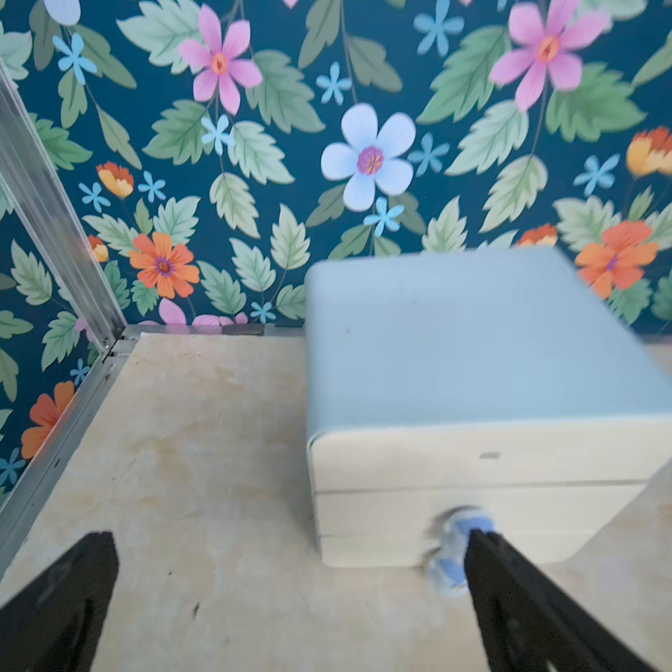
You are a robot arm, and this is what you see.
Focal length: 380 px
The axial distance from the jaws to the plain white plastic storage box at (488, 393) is 7.4 cm.
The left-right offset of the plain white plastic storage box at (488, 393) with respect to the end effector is 8.2 cm to the right.
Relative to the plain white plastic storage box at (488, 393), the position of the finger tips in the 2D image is lower.
